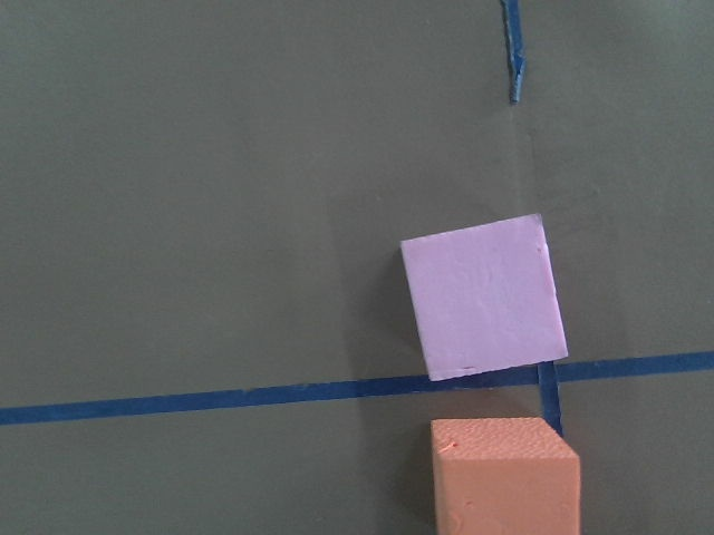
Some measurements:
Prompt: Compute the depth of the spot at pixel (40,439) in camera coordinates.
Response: 301 mm

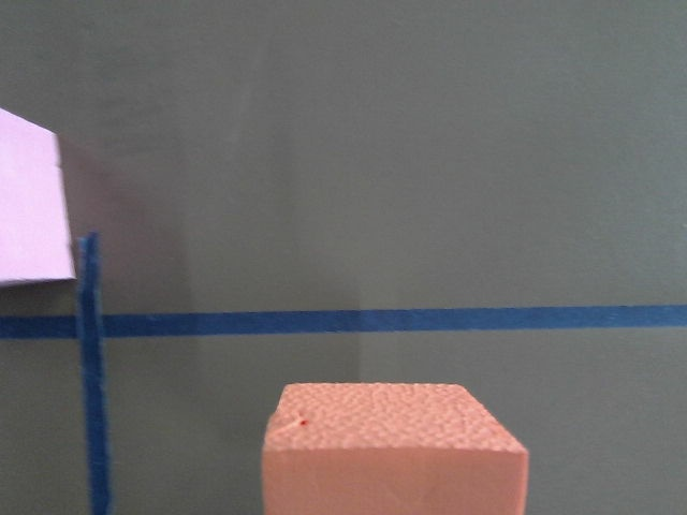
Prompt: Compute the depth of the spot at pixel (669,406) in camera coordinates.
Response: 228 mm

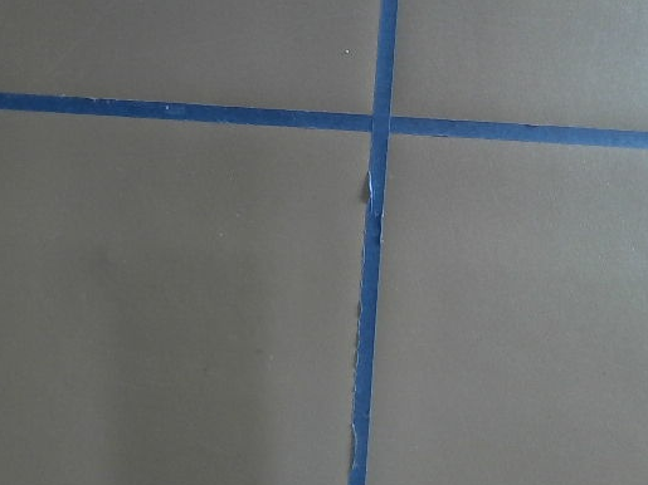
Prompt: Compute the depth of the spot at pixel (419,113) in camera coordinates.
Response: 328 mm

